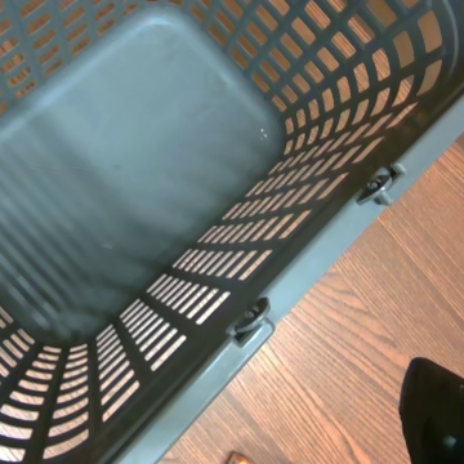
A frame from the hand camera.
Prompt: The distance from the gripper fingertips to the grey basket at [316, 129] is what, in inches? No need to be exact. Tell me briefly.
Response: roughly 15 inches

